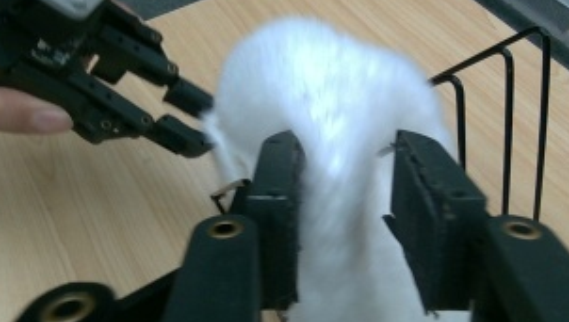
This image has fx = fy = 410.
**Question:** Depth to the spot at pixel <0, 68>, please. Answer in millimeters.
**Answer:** 194 millimeters.

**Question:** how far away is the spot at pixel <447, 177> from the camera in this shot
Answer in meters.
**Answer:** 0.080 meters.

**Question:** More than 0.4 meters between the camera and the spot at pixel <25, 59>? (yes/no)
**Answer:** No.

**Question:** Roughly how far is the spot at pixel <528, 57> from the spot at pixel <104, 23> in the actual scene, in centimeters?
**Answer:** 39.6 centimeters.

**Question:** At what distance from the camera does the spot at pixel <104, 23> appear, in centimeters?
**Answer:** 24.4 centimeters.

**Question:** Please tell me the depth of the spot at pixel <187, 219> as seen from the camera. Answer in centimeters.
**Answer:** 32.7 centimeters.

